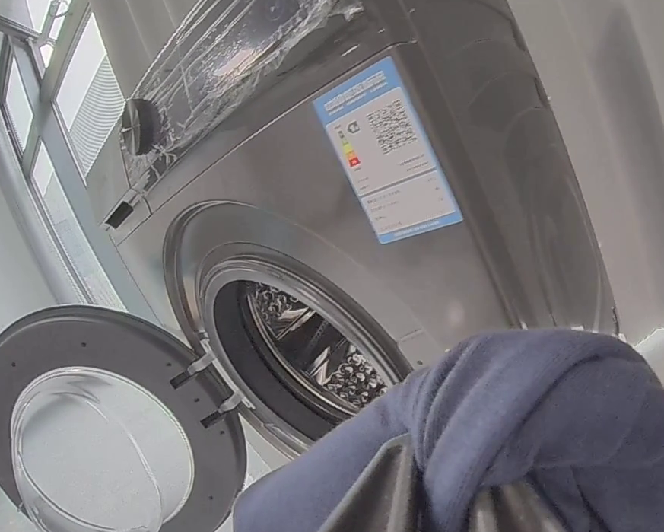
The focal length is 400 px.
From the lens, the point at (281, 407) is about 0.599 meters away.
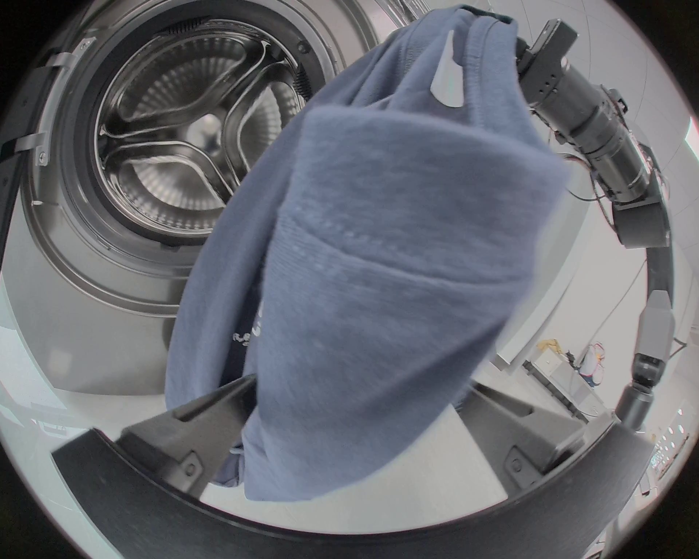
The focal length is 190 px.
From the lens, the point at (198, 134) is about 0.273 meters away.
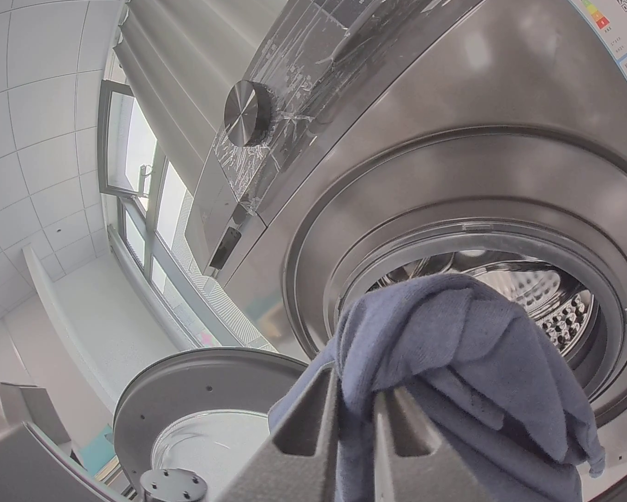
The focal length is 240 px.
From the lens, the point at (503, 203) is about 0.133 meters away.
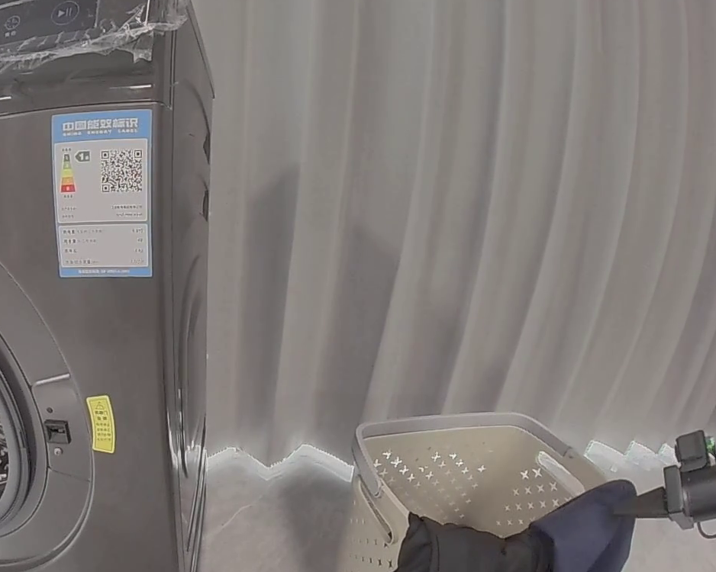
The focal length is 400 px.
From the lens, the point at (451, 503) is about 0.713 meters away.
